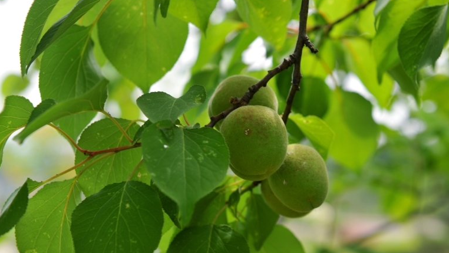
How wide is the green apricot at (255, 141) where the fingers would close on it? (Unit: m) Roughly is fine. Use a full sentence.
For the green apricot at (255, 141), the width is 0.04 m.
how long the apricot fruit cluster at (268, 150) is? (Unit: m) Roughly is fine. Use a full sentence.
The length of the apricot fruit cluster at (268, 150) is about 0.08 m.
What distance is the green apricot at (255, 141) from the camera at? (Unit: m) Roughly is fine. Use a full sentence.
The distance between the lens and the green apricot at (255, 141) is 0.31 m.
